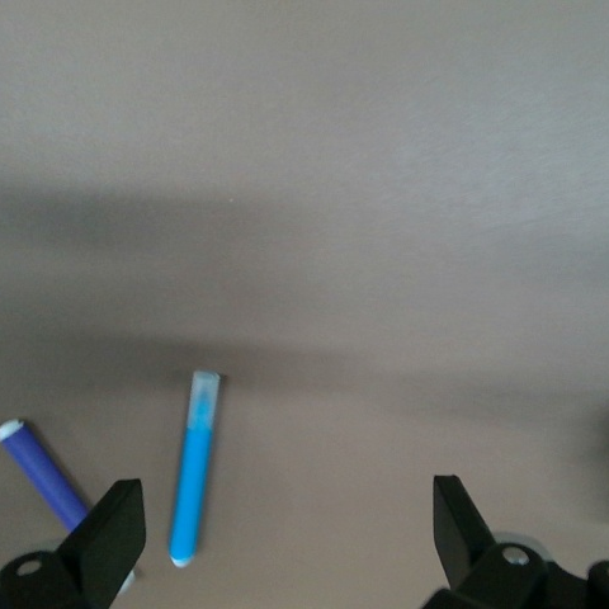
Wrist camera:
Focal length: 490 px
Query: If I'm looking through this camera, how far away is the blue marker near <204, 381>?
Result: 30.1 cm.
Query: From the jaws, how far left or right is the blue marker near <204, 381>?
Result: 5.9 cm to the left.
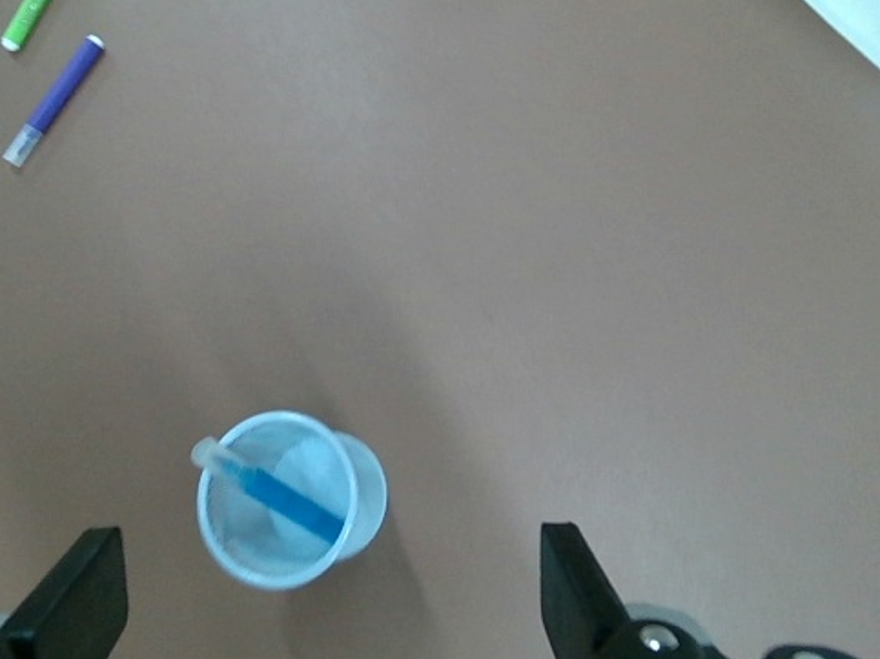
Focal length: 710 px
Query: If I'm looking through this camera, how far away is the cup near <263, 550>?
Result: 41.7 cm.
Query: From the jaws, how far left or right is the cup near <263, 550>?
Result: 5.6 cm to the left.
